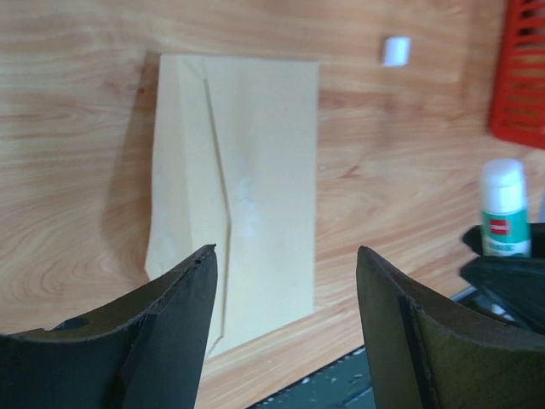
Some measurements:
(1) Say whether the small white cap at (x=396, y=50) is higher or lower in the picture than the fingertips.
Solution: The small white cap at (x=396, y=50) is higher in the picture.
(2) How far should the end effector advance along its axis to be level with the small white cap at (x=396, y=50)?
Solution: Around 21.9cm to go.
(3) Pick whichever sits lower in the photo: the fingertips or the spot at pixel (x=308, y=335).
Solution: The spot at pixel (x=308, y=335) is lower in the photo.
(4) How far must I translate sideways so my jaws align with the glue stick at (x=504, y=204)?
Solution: Just about 9.5cm to the right.
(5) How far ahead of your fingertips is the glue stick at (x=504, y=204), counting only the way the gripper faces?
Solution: 2.1cm ahead.
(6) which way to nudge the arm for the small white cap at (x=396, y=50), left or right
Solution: Right, no doubt.
